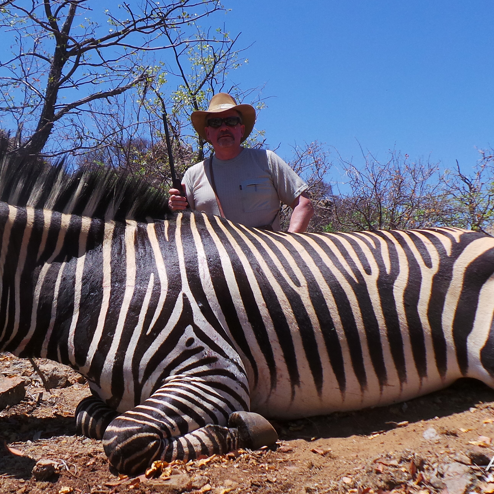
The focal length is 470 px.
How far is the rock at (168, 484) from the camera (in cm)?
215.2
